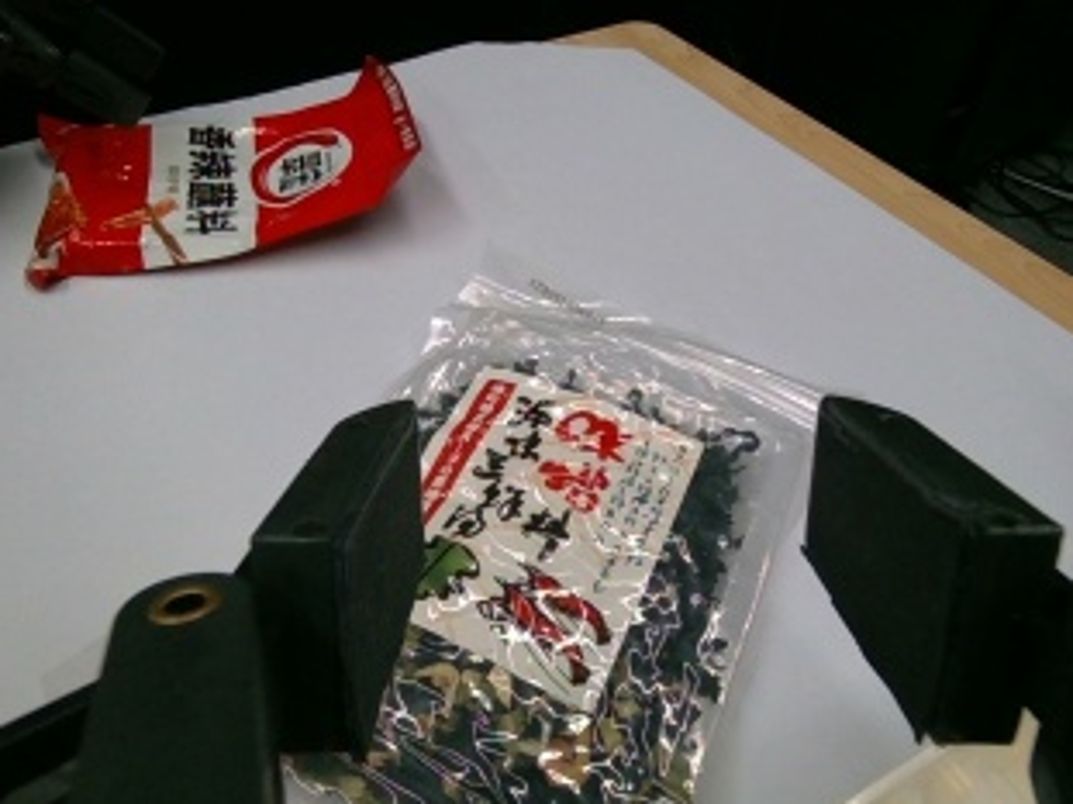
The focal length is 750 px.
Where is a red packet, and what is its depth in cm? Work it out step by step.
Location: (177, 194)
Edge pixels: (46, 204), (420, 136)
Span in the image = √((420 − 46)² + (204 − 136)²) = 380 px
Real span ≈ 20.2 cm
Depth = focal length × real span ÷ span in the image = 750 × 20.2 ÷ 380 = 39.9 cm
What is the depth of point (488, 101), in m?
0.53
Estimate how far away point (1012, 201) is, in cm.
169.4
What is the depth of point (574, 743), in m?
0.22
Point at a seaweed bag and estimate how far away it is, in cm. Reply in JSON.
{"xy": [619, 443], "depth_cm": 29.8}
